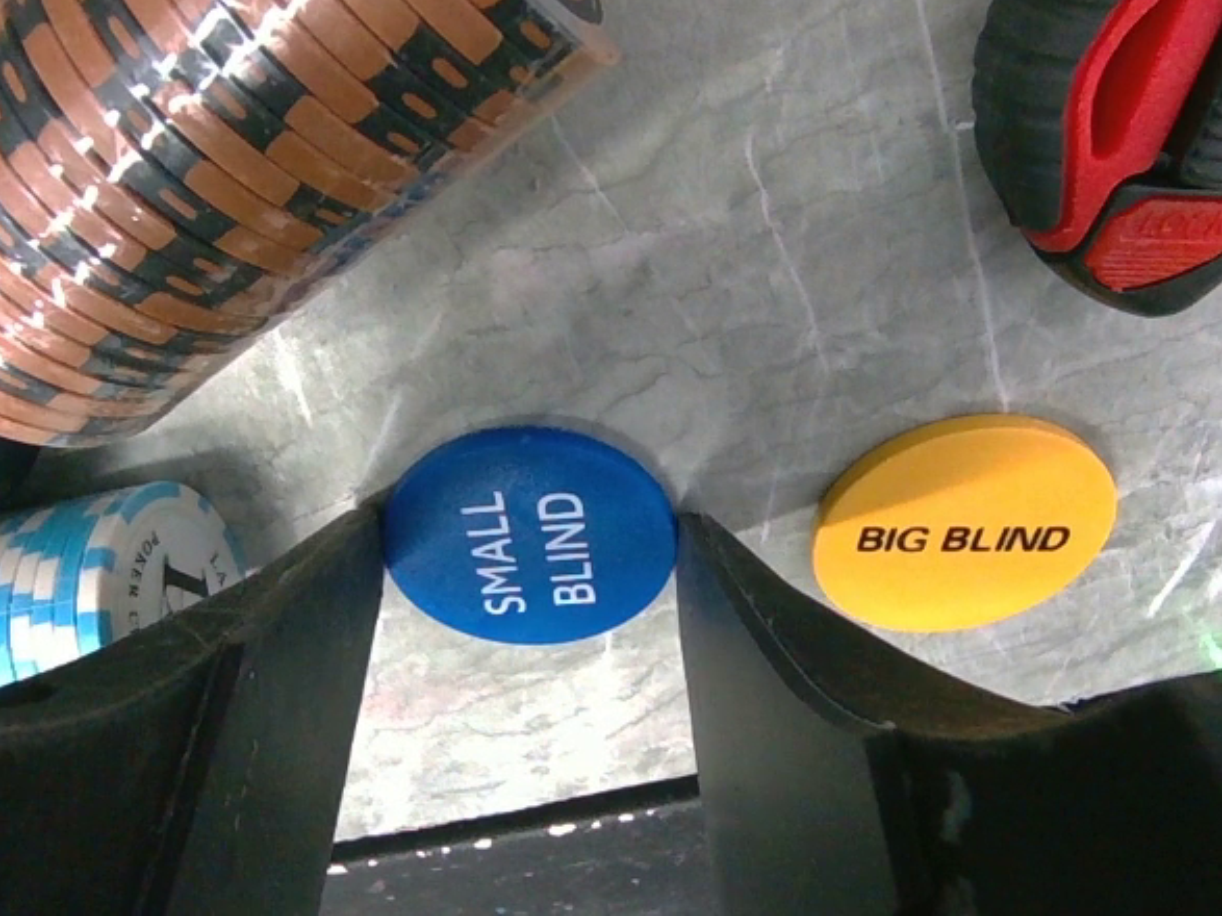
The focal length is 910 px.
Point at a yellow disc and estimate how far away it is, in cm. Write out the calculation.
Position in the image: (962, 529)
Endpoints: (814, 547), (1116, 497)
Span in pixels = √((1116 − 814)² + (547 − 497)²) = 306 px
Real span ≈ 4.7 cm
Depth = focal length × real span / span in pixels = 910 × 4.7 / 306 = 14.0 cm
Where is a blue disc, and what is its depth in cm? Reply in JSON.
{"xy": [527, 515], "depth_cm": 14.3}
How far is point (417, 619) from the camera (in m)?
0.17
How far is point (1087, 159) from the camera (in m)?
0.09
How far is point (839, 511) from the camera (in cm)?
14.4
